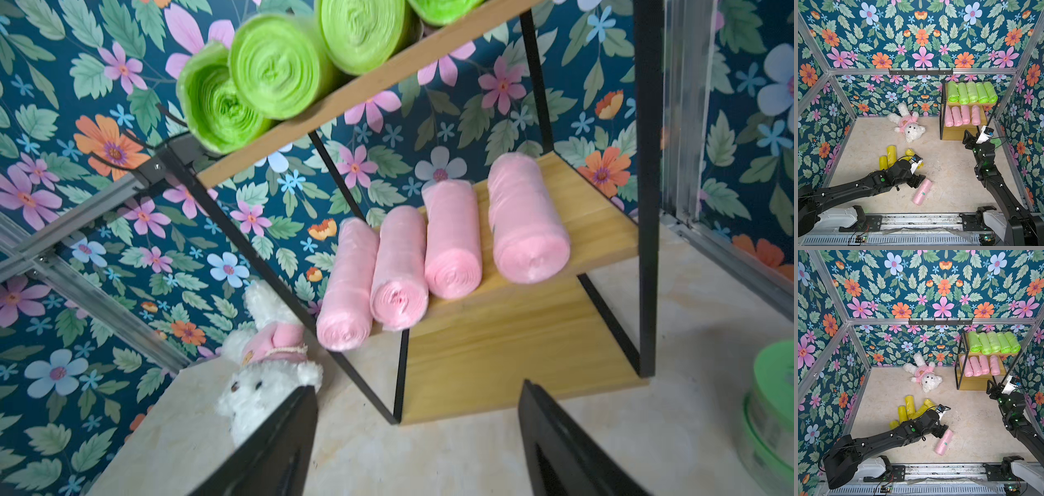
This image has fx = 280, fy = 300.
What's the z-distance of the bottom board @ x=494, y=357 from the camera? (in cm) 36.9 cm.
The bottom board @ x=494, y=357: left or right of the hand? Right.
